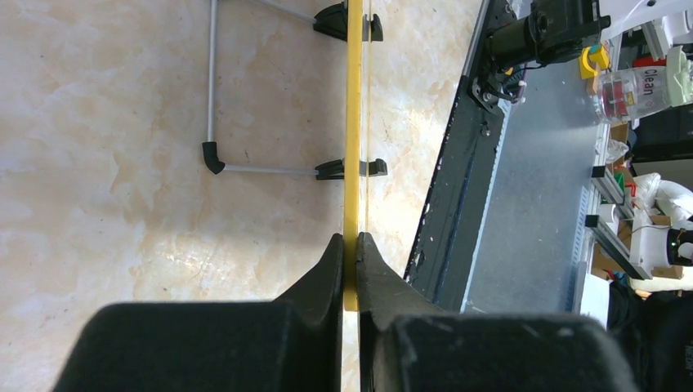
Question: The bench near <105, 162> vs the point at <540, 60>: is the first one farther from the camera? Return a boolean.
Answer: false

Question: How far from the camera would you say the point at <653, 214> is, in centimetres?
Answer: About 105.0 centimetres from the camera.

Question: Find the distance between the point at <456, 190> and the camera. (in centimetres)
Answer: Approximately 48.7 centimetres.

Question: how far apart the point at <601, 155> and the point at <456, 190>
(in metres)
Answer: My estimate is 0.634 metres.

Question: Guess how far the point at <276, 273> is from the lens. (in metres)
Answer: About 0.315 metres from the camera.

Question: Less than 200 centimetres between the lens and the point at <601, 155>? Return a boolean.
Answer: true

